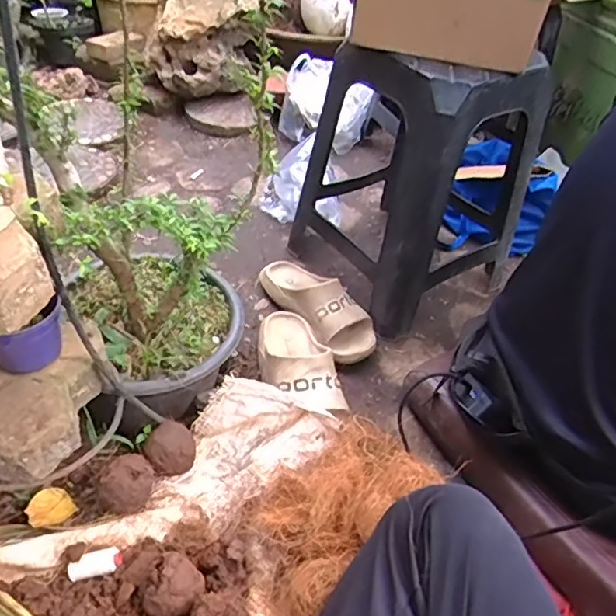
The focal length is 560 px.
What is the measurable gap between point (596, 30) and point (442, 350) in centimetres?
89.3

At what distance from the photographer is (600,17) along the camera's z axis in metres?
1.271

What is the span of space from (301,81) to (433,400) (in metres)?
1.180

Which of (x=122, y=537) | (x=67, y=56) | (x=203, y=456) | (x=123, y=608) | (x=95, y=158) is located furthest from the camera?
(x=67, y=56)

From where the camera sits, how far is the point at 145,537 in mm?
675

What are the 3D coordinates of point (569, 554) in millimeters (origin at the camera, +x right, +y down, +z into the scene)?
(315, 297, 670)

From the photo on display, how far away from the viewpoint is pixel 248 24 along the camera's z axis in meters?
1.589

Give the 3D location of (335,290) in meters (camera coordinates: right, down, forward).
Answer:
(0.049, -0.032, 1.006)

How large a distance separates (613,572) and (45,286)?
0.682 metres

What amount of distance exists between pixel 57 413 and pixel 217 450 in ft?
0.782

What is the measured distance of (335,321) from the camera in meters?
0.986

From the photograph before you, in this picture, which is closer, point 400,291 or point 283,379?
point 283,379

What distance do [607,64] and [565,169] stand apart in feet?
0.876

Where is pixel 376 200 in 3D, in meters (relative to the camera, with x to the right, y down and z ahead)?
(0.175, -0.274, 1.423)

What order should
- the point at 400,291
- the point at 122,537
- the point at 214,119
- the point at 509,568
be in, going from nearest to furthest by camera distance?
the point at 509,568, the point at 122,537, the point at 400,291, the point at 214,119

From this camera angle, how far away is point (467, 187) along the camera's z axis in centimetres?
125.8

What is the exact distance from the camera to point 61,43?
198.8 cm

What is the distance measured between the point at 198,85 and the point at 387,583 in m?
1.493

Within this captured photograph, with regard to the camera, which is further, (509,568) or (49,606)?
(49,606)

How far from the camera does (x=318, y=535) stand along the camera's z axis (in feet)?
1.971

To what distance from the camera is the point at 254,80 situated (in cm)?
163.1

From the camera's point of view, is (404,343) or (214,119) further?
(214,119)

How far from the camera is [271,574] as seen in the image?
62.0 centimetres
